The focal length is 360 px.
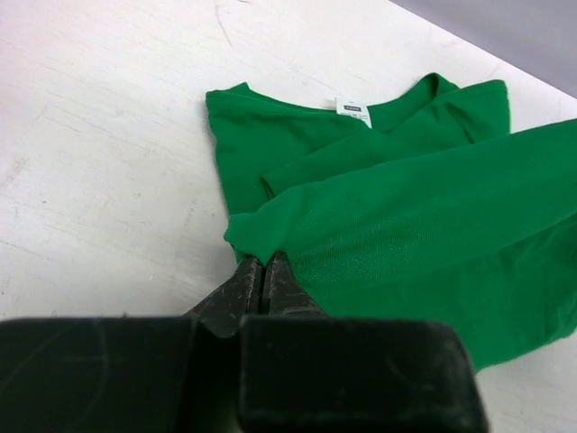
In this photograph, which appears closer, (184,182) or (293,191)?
(293,191)

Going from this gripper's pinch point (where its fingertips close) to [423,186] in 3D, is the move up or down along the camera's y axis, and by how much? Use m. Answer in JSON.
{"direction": "up", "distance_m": 0.032}

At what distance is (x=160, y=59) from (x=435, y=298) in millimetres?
258

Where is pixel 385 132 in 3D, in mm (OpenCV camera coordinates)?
(82, -69, 280)

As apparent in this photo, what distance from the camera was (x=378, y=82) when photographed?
0.30m

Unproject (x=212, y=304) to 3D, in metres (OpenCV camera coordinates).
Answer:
(-0.017, 0.021, 0.088)

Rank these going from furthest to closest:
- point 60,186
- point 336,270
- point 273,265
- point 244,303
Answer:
point 60,186, point 336,270, point 273,265, point 244,303

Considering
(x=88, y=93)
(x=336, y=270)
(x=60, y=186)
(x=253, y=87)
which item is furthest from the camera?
(x=253, y=87)

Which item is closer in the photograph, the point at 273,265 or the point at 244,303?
the point at 244,303

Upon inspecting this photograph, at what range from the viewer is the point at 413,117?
0.926ft

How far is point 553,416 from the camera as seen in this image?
0.823 feet

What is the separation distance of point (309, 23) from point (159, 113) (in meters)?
0.16

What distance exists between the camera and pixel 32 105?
0.23 meters

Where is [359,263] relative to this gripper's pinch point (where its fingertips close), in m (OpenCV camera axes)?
(0.039, 0.002, 0.006)

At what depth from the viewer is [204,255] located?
0.742 ft

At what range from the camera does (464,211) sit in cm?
15.9

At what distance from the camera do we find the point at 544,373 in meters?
0.26

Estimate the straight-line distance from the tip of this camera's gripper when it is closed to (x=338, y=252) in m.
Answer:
0.03

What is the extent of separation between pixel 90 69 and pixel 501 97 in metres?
0.33

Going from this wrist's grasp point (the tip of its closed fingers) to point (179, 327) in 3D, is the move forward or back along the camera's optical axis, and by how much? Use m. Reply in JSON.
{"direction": "back", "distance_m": 0.111}

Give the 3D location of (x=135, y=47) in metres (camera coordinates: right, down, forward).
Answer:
(-0.108, -0.127, 0.258)

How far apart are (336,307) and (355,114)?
0.15 meters

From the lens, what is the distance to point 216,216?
235 millimetres

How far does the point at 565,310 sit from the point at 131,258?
29.4cm

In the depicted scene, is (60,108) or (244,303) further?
(60,108)

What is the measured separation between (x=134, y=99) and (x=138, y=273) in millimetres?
122

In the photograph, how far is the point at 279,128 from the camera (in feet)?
0.85
